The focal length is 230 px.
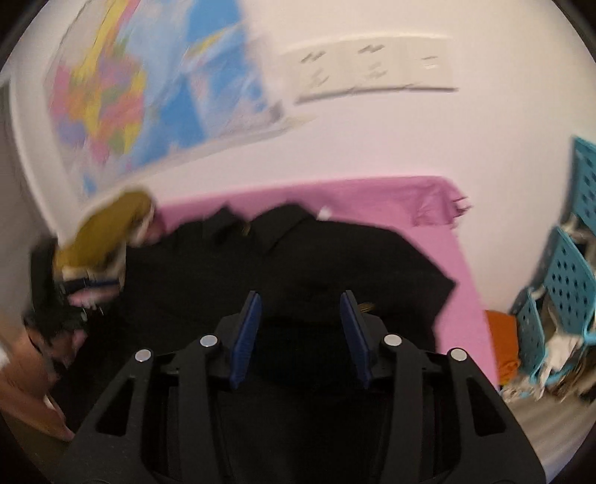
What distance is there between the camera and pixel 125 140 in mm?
393

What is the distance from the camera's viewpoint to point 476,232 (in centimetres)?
37.7

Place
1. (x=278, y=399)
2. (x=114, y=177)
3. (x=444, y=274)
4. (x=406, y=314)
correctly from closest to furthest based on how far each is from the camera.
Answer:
(x=278, y=399), (x=406, y=314), (x=444, y=274), (x=114, y=177)

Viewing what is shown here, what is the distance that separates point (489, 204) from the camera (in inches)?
13.04

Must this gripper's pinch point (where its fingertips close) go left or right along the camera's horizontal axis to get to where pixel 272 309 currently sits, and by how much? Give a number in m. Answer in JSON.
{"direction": "left", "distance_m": 0.027}

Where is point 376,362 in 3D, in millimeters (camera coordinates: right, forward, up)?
(25, 67, -42)

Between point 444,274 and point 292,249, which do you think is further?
point 292,249

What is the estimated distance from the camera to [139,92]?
31.2cm

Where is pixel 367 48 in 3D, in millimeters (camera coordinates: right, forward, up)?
(93, 227, 267)

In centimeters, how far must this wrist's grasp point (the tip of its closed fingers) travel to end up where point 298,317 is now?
6.9

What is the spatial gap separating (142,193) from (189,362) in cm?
56.0

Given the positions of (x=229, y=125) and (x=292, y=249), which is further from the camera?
(x=229, y=125)

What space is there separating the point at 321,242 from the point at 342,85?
0.750ft

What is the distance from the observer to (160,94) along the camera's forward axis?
31.6cm

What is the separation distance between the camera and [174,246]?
1.080 ft

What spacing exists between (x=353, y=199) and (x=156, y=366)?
368 millimetres

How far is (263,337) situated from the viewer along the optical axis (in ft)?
0.62

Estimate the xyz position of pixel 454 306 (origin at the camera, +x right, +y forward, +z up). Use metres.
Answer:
(0.161, 0.195, -0.069)

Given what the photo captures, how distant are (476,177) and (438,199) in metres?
0.09

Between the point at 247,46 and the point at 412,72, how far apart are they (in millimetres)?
249

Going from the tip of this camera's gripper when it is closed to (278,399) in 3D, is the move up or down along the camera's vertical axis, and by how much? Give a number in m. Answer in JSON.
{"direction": "down", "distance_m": 0.094}

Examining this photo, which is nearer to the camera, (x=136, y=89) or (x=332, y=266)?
(x=332, y=266)

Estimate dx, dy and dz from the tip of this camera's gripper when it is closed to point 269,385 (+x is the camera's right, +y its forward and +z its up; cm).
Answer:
(-2.8, 3.7, -8.7)

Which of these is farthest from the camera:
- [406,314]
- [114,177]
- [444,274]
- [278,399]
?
[114,177]

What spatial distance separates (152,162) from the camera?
0.43 m

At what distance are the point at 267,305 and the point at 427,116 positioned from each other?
34.0 centimetres

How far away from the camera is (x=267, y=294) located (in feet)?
0.72
